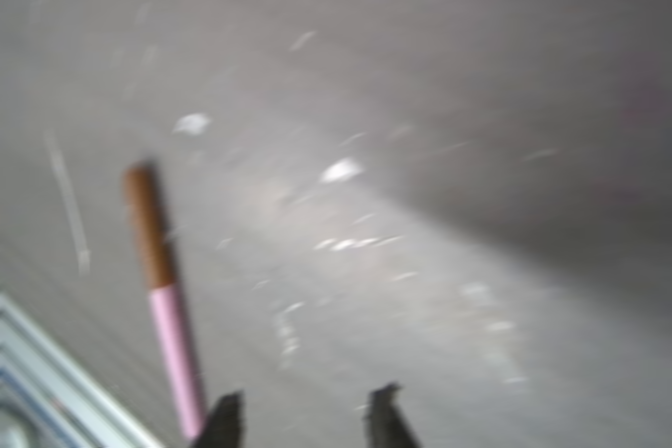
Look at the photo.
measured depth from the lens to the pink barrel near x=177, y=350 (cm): 21
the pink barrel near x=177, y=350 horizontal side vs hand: left
